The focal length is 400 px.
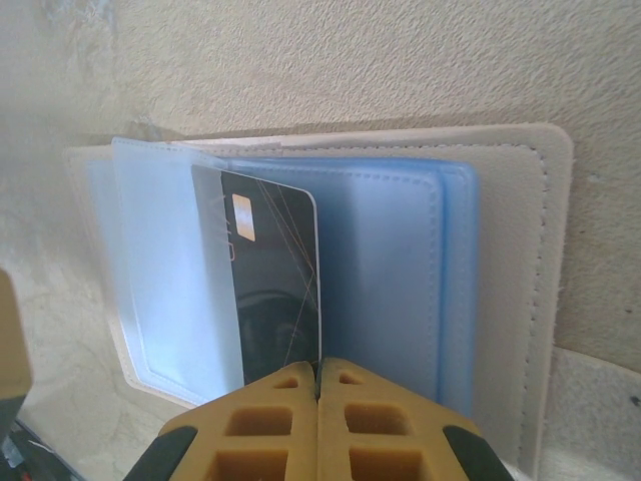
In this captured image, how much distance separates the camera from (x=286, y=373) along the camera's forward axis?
83 millimetres

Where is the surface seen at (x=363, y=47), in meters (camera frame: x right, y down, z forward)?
(0.009, -0.038, 0.079)

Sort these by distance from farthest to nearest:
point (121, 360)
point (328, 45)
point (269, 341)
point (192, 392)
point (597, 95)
point (121, 360) > point (192, 392) > point (269, 341) > point (328, 45) > point (597, 95)

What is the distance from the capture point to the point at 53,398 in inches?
11.04

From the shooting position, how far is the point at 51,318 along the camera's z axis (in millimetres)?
229

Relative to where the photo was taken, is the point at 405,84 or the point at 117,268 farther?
the point at 117,268

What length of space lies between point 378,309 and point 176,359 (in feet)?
0.32

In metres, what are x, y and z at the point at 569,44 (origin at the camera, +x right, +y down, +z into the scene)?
(0.039, -0.030, 0.061)

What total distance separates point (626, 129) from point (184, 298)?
12.5 cm

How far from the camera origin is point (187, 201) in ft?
0.39

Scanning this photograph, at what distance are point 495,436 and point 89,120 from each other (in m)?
0.16

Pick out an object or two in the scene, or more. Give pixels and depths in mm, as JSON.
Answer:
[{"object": "translucent sleeve", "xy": [160, 271], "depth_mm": 138}, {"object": "dark card", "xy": [275, 280], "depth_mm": 100}, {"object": "card holder", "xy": [401, 280], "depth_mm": 88}]

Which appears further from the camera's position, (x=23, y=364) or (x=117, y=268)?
(x=117, y=268)

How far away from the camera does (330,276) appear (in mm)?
97

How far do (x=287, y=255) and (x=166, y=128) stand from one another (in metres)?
0.06

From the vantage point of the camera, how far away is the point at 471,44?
0.223 ft

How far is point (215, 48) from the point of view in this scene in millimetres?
99

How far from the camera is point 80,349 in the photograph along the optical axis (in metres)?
0.22
